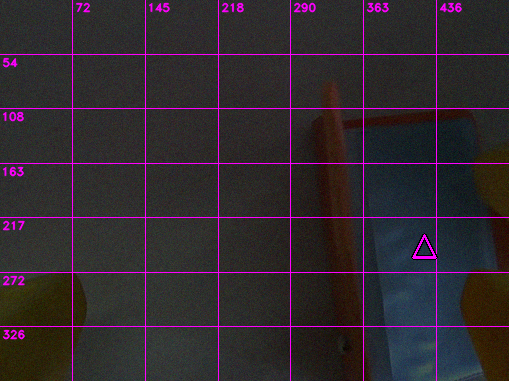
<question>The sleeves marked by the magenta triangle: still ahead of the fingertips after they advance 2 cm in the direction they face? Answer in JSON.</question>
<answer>{"value": true}</answer>
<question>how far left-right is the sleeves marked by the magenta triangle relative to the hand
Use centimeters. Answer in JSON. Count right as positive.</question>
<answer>{"right_cm": 5.5}</answer>
